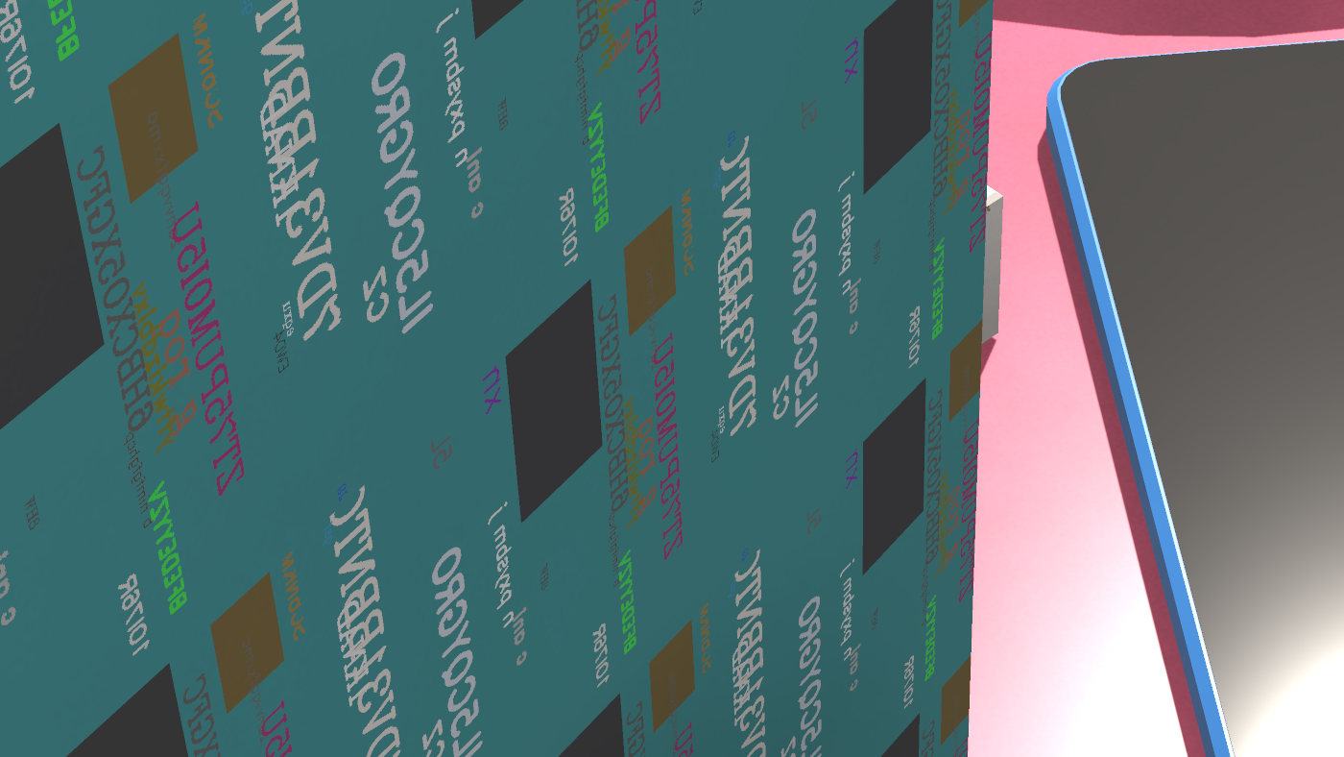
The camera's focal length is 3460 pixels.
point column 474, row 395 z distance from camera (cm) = 28.1
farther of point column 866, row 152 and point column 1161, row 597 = point column 1161, row 597
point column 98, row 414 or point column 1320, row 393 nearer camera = point column 98, row 414
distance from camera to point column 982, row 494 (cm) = 47.5
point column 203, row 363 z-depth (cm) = 24.8
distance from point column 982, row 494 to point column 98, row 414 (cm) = 25.0
